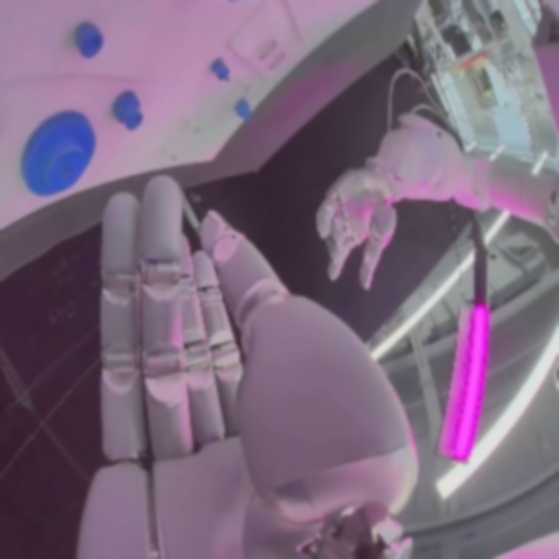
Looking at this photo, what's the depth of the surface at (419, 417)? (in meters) 2.22m
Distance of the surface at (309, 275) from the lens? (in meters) 1.24m
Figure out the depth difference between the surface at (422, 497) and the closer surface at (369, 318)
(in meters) 0.28m
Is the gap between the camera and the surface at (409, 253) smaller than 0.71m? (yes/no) no
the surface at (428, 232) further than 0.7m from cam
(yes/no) yes
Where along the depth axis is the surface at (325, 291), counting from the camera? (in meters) 1.30m
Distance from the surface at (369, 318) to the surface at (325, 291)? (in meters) 0.38m
